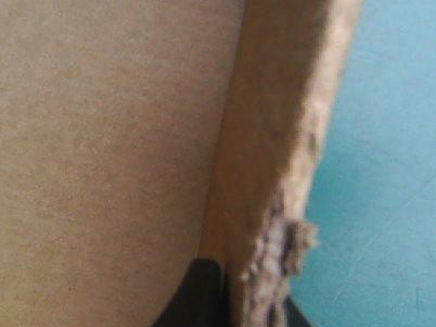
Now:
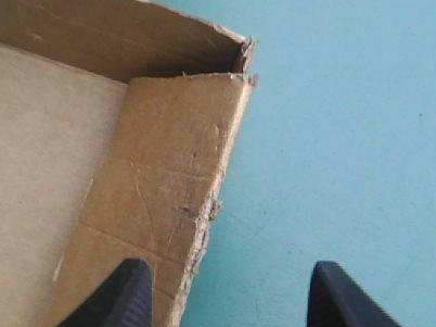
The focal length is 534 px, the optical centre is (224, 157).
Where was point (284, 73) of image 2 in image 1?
out of view
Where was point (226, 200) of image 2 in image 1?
[374, 119]
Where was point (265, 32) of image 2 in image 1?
out of view
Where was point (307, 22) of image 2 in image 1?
out of view
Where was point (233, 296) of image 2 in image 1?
[380, 279]
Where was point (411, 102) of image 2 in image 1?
out of view
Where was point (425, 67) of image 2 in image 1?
out of view
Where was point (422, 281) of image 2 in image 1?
out of view
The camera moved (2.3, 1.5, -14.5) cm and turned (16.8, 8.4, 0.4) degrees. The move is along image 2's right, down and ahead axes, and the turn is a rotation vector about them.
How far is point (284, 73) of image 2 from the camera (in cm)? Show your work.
Match in image 1: out of view, so can't triangulate
Estimated depth ≈ 34.6 cm
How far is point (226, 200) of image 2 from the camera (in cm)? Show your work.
Match in image 1: (374, 119)
Lens distortion: small
Without the rotation = (374, 119) rotated by (-16.8, -8.4, -0.4) degrees = (294, 276)
Parallax in y = 276 - 200 = 76 px
Pixels from centre = 276 - 157 = 119 px
Depth = (focal length * move down - pixels from centre * move ahead) / parallax = (534 * 1.5 - 119 * (-14.5)) / 76 = (801 - (-1725.5)) / 76 = 2526.5 / 76 = 33.2 cm
